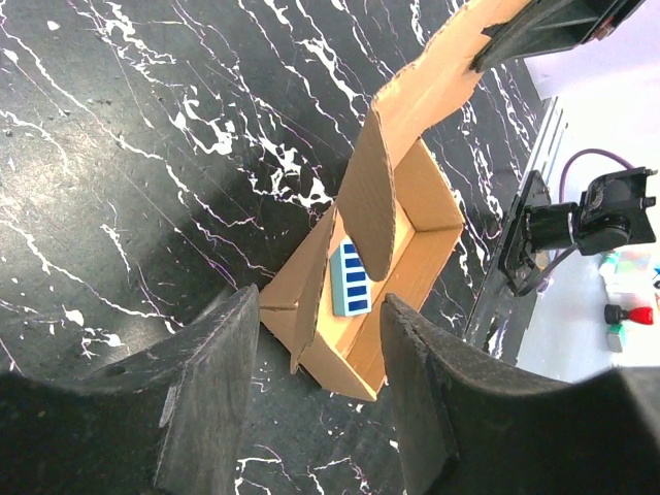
- fingertip plane to the card at (354, 278): 9.9 centimeters.
- the box at (413, 206) L/R: Right.
- the card at (354, 278) L/R: Right.
